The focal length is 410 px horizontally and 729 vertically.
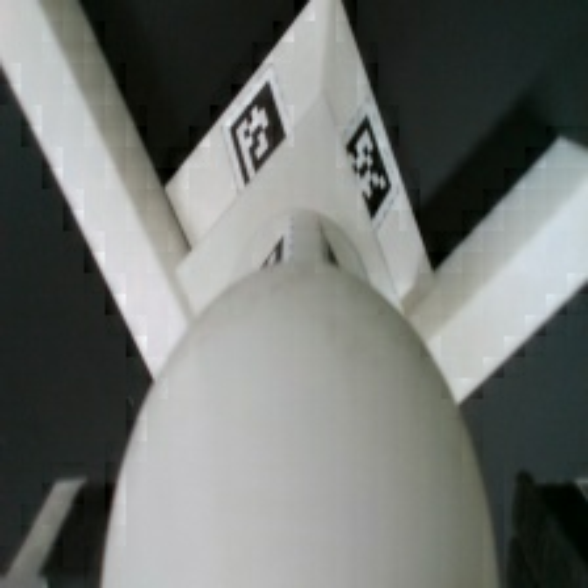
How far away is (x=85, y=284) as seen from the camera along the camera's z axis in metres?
0.198

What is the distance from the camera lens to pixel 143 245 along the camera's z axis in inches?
6.62

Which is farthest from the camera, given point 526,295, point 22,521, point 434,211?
point 22,521

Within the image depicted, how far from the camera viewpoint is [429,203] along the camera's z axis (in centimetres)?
19.2

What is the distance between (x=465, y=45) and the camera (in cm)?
17.8

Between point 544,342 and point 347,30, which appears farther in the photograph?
point 544,342

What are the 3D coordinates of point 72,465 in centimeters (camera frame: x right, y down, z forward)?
(-11.7, 5.1, 21.5)

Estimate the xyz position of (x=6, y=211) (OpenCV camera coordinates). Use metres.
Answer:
(-0.134, -0.020, 0.191)

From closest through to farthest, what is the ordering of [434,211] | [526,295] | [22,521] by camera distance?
[526,295] → [434,211] → [22,521]

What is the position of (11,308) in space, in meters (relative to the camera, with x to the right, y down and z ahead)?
(-0.138, 0.005, 0.200)

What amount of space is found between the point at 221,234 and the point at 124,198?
0.055m

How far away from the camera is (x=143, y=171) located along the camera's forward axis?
0.591 feet

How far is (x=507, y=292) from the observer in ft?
0.552

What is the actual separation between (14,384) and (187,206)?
0.345ft

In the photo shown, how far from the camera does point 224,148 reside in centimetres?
18.0

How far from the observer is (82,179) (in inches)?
6.41

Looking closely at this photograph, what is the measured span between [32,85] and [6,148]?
0.045 meters

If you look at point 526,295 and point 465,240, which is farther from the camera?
point 465,240

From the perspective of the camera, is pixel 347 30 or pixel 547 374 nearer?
pixel 347 30

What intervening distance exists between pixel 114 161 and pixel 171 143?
30 mm

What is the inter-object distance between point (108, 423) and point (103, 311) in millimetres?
34

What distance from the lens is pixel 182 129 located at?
186mm

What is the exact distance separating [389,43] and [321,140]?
6.9cm
